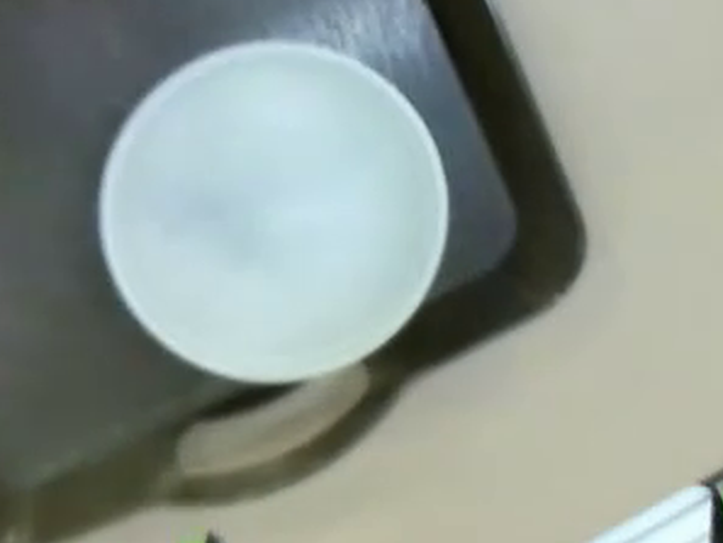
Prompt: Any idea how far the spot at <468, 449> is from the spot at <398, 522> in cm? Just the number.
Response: 4.6

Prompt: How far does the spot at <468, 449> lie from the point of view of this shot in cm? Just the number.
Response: 38.2

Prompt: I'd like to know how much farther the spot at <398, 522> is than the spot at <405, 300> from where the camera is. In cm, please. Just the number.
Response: 8.4

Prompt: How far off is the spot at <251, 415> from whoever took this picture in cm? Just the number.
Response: 34.9

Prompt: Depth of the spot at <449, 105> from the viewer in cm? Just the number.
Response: 33.6

